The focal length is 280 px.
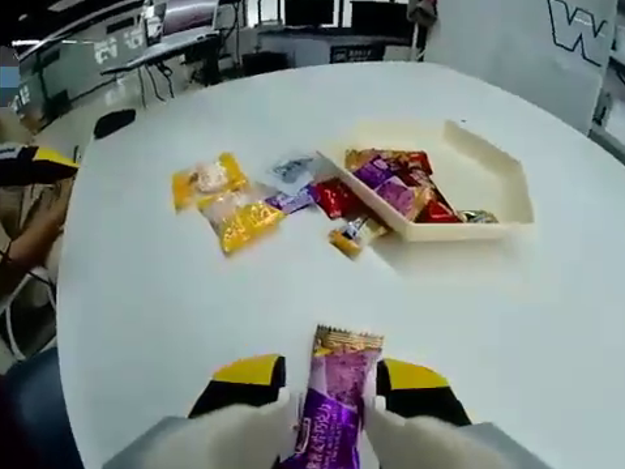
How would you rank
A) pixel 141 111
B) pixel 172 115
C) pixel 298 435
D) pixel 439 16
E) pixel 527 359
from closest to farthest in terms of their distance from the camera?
1. pixel 298 435
2. pixel 527 359
3. pixel 172 115
4. pixel 141 111
5. pixel 439 16

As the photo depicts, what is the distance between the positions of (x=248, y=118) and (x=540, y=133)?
60.2 centimetres

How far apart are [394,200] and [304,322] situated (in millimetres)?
111

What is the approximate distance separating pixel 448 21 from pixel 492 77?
63.9 centimetres

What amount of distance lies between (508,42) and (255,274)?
100.55 inches

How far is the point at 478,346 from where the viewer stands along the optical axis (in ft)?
0.452

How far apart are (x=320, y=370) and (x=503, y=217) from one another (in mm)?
209

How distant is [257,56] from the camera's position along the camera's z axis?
7.021ft

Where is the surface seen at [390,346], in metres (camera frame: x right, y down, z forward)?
(0.044, 0.065, 0.144)

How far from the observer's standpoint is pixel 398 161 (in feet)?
0.797

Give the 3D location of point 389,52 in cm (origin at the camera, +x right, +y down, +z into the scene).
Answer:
(65.9, -160.7, 197.9)

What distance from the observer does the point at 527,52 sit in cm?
131.4

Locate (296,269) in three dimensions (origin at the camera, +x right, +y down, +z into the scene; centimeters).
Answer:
(-1.1, 2.4, 18.6)

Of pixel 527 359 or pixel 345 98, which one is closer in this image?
pixel 527 359

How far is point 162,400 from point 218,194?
6.69 inches

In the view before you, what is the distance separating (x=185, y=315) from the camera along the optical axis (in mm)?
160

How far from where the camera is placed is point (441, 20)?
5.500ft

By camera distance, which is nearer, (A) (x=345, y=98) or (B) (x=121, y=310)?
(B) (x=121, y=310)

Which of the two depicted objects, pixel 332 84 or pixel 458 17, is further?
pixel 458 17

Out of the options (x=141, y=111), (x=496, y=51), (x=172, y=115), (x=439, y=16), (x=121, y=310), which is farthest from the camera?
(x=439, y=16)

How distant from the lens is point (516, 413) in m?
0.102

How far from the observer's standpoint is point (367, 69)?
2.158 feet

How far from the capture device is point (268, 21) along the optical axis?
391.0 cm
